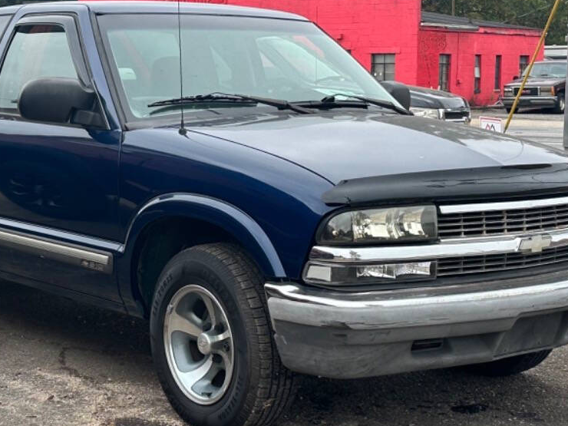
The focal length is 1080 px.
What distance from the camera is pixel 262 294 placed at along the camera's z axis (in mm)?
4157

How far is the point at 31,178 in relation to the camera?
17.1 ft

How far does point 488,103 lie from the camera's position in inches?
1720

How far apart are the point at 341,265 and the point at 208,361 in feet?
2.88

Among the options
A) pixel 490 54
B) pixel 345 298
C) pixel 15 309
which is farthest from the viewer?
pixel 490 54

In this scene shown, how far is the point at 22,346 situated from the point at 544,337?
2830 mm

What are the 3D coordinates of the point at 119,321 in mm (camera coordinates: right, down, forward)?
(-975, 641, 6415)

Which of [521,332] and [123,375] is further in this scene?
[123,375]

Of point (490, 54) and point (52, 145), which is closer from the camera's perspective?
point (52, 145)

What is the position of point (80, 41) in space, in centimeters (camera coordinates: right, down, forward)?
(-98, -83, 520)

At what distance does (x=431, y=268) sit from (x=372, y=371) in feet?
1.44

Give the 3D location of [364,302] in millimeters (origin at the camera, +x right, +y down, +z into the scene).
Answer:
(287, 319, 3875)

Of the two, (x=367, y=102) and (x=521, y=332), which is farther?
(x=367, y=102)

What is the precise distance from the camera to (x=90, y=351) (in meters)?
5.69

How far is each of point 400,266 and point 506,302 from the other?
43 cm

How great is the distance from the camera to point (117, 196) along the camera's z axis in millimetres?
4743

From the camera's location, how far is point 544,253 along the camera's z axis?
172 inches

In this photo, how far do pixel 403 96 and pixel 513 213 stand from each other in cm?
187

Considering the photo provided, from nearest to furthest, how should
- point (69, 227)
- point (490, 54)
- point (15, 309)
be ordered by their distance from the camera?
1. point (69, 227)
2. point (15, 309)
3. point (490, 54)

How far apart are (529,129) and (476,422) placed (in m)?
21.3

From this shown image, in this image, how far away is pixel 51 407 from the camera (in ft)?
15.6

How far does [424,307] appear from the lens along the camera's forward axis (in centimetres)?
390

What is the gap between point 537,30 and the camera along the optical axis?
5061 cm
